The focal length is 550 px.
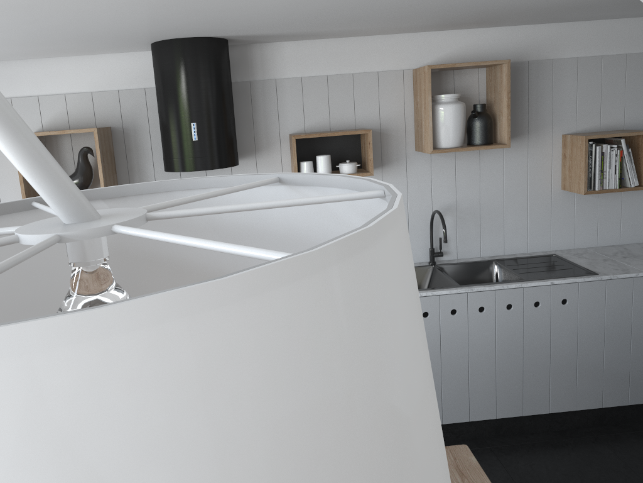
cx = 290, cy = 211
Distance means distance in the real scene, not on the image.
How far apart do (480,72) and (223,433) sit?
3.48 meters

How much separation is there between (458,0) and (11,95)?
248cm

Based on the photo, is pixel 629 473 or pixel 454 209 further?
pixel 454 209

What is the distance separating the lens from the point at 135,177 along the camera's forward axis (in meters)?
3.31

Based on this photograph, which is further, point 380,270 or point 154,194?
point 154,194

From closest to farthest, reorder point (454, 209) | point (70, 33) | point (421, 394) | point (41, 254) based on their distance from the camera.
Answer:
point (421, 394), point (41, 254), point (70, 33), point (454, 209)

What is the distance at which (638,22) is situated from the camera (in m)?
3.35

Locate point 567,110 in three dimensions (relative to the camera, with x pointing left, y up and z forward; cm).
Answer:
(-170, 62, 341)

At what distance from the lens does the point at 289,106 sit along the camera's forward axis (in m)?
3.30

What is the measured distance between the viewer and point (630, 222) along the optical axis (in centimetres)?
356

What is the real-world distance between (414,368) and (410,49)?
3.26 meters

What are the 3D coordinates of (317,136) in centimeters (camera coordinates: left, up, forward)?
(-15, 42, 310)

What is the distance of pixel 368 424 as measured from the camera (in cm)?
23

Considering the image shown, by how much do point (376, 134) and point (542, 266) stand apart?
124 cm

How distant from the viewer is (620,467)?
2801 mm

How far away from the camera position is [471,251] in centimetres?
352

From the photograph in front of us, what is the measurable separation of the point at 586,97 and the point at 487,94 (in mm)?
629

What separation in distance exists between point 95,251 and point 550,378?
129 inches

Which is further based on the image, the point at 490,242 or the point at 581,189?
the point at 490,242

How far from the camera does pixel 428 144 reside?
10.2 feet

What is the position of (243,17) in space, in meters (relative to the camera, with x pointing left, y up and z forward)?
(0.20, 0.82, 2.35)

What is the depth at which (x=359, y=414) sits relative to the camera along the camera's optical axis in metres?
0.23

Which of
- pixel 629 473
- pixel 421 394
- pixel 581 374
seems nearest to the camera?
pixel 421 394
